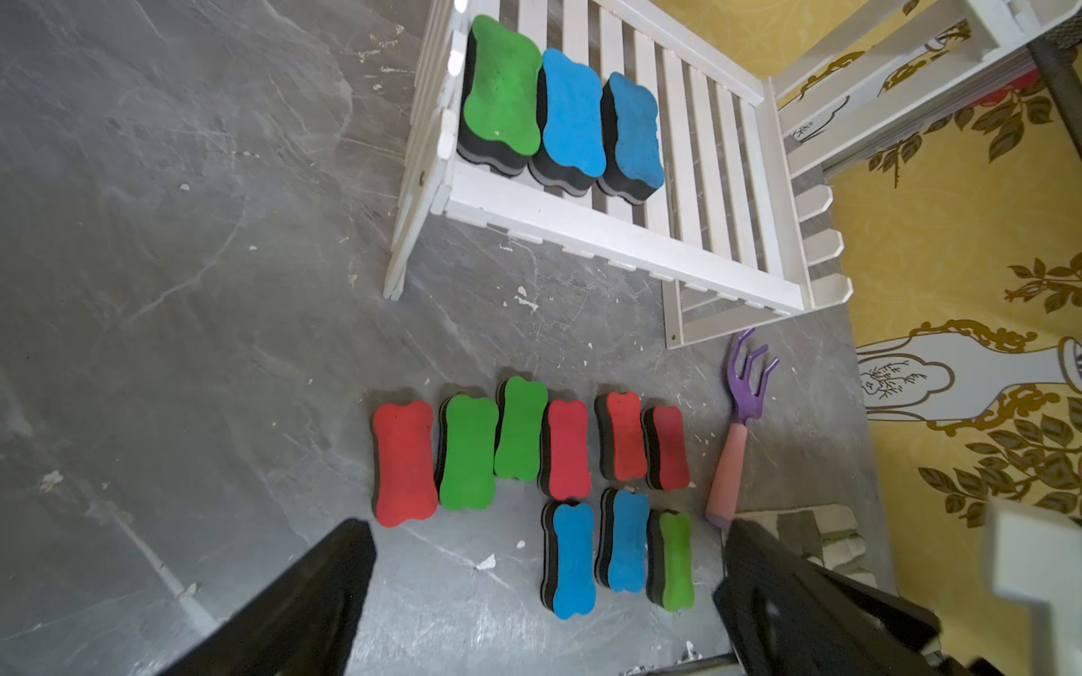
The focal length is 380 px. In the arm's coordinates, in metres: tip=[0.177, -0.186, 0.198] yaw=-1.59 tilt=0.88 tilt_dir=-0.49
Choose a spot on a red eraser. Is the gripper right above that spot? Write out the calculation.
Red eraser: pixel (407, 498)
Spot straight below the gripper: (412, 486)
Gap right in the image ~ -0.002 m
Gap up in the image ~ -0.007 m
Image right, in the arm's axes = (cos(yaw), sin(yaw)) = (cos(-1.59), sin(-1.59)) = (-0.019, -1.000)
Image up, in the arm's axes = (-sin(yaw), cos(yaw)) = (1.000, -0.019)
Move = gap right * image right + gap up * image up = -0.002 * (-0.019, -1.000) + (-0.007) * (1.000, -0.019) = (-0.007, 0.002) m
Goal = tip + move = (0.177, -0.186) + (-0.007, 0.002) = (0.170, -0.184) m
Length of the move = sqrt((-0.007)**2 + 0.002**2) = 0.007 m
Lined up (within 0.02 m)? 0.007 < 0.02, so yes
